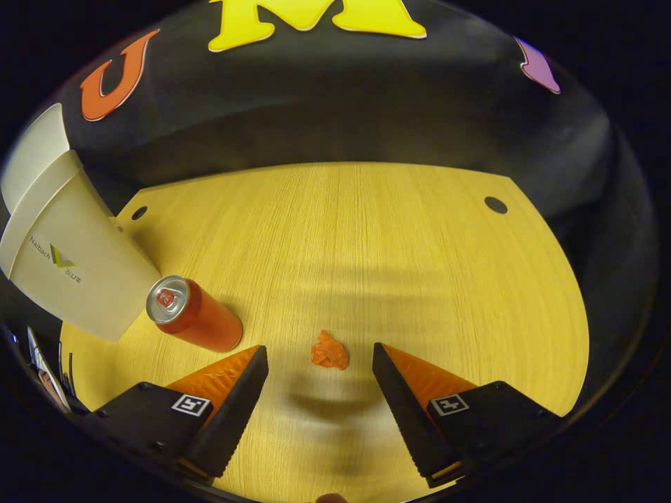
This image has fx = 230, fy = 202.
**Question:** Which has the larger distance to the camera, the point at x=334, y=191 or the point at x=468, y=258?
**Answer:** the point at x=334, y=191

